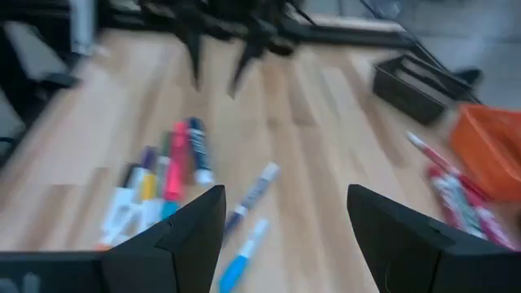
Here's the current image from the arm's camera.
Right or left — which way should the gripper go to back away from the blue marker at 230,277?
a) left b) right
b) right
Left or right: which way does the pink marker at 174,191 travel to reach the small orange bin at 496,169 in this shot?
a) left b) right
b) right
Taking the pink marker at 174,191 as the starting point, is the blue marker at 230,277 up or down in the frame?
a) up b) down
b) down
Toward the small orange bin at 496,169 in the image: is the blue marker at 230,277 moved up or down?
a) down b) up
b) up
